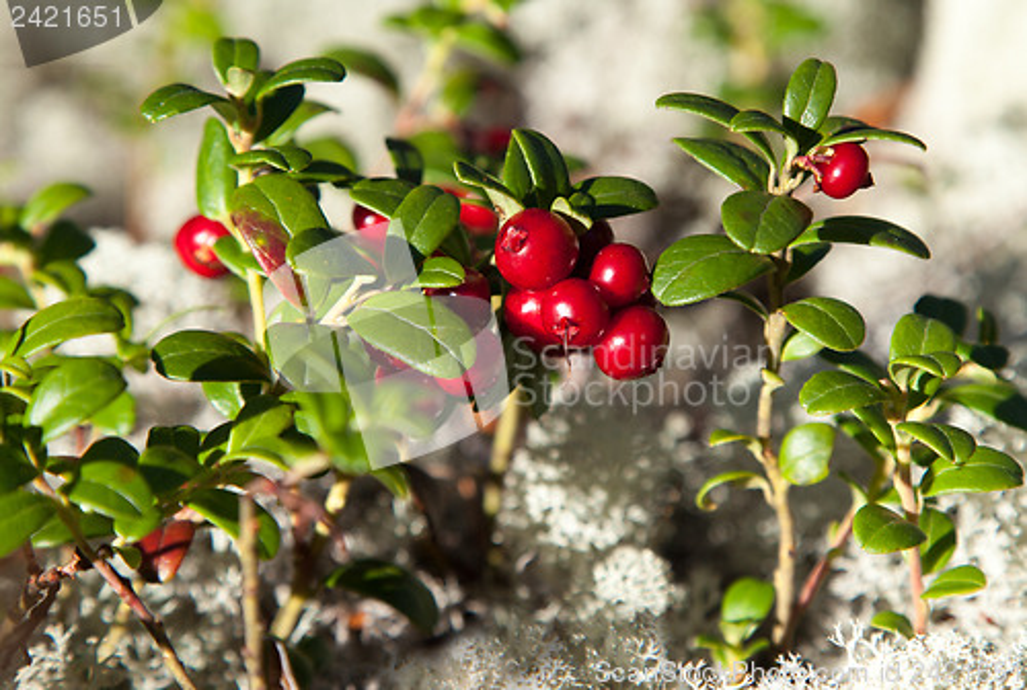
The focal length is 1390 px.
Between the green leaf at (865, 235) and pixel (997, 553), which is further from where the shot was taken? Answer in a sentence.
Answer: Of the two, pixel (997, 553) and the green leaf at (865, 235), the farther is pixel (997, 553).
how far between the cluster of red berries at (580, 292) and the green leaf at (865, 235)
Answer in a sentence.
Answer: distance from the cluster of red berries at (580, 292) to the green leaf at (865, 235) is roughly 2.9 cm
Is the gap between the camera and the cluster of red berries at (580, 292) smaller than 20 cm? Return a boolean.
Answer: true
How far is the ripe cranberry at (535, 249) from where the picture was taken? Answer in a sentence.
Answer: The ripe cranberry at (535, 249) has a depth from the camera of 12.6 cm.
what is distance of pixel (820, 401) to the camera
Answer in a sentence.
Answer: From the viewpoint of this photo, pixel (820, 401) is 13.3 cm away.
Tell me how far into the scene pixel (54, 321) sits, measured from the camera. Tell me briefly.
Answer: The distance from the camera to pixel (54, 321) is 13.4 cm.
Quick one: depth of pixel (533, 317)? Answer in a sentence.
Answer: Relative to the camera, pixel (533, 317) sits at a depth of 13.3 cm.
